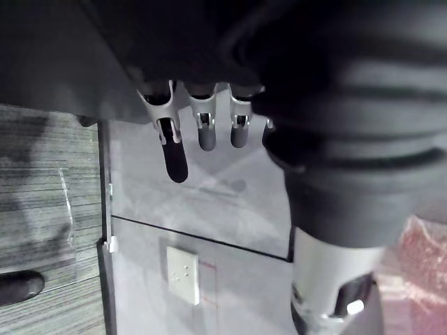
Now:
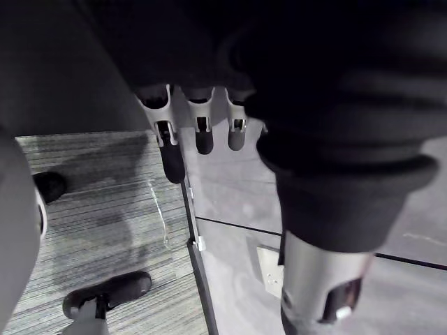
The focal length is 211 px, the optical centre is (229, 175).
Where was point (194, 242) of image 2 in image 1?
[105, 242]
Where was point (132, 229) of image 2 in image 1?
[29, 221]
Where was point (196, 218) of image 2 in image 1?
[112, 217]
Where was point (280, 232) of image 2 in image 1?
[189, 232]
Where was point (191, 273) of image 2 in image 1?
[96, 277]
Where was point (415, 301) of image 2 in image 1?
[274, 288]
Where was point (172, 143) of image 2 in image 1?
moved
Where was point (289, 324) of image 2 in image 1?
on the gripper
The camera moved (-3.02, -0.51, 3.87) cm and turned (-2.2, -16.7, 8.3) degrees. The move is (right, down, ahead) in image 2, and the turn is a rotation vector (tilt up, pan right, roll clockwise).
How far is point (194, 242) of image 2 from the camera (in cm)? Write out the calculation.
Same point in image 1: (105, 242)
Lens distortion: small
With the camera's turn undone = (105, 242) rotated by (2.2, 16.7, -8.3) degrees = (187, 238)
Parallax in x = 187 - 194 = -7 px, too small to triangulate
Depth ≈ 70.2 cm
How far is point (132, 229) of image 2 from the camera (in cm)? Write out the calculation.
Same point in image 1: (29, 221)
Lens distortion: small
With the camera's turn undone = (29, 221) rotated by (2.2, 16.7, -8.3) degrees = (129, 224)
Parallax in y = 224 - 229 = -5 px, too small to triangulate
Depth ≈ 63.4 cm
